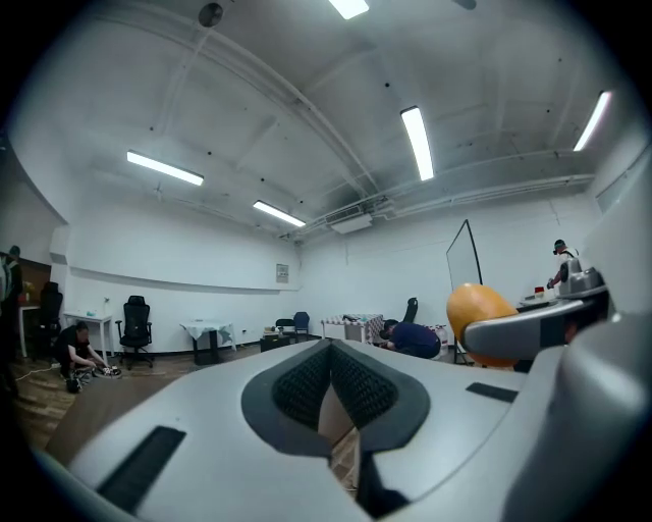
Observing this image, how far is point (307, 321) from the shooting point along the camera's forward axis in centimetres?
442.8

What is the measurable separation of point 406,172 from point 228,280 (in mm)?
4946

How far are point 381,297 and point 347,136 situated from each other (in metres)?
3.508

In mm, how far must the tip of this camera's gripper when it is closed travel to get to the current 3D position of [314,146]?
2890

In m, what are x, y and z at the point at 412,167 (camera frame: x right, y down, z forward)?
(1.769, -2.024, 2.764)

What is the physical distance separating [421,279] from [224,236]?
4.956m

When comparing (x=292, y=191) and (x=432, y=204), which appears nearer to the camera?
(x=432, y=204)

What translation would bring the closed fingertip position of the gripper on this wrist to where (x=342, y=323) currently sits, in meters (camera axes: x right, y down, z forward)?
(0.267, 1.169, 2.847)

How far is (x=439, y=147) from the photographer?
2177mm

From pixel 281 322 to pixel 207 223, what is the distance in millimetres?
3045

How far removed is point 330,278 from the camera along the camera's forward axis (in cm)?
465.0

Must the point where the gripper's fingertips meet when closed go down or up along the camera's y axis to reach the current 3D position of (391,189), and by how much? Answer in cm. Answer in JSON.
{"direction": "up", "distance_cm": 147.3}

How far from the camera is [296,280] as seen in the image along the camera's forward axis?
17.501 feet

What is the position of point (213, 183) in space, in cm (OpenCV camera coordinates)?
(-245.2, -169.1, 262.2)

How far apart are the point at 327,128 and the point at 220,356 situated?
15.841 ft

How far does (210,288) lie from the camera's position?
10.340ft

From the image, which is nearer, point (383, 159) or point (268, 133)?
point (268, 133)

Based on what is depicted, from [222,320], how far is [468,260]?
4655 mm

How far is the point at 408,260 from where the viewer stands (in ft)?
11.329

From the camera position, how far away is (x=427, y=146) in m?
1.508

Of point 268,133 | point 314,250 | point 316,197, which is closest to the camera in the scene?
point 268,133

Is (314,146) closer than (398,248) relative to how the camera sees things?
Yes

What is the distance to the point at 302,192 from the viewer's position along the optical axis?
3520mm

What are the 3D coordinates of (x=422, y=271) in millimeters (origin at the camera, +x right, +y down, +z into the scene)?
(2133, 211, 3227)

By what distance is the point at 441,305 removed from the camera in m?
2.874

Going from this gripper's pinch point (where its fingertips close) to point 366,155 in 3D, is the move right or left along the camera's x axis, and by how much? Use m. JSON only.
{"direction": "right", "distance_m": 0.702}

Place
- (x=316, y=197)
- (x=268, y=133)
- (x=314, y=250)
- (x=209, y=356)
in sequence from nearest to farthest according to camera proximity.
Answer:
(x=268, y=133) → (x=209, y=356) → (x=316, y=197) → (x=314, y=250)
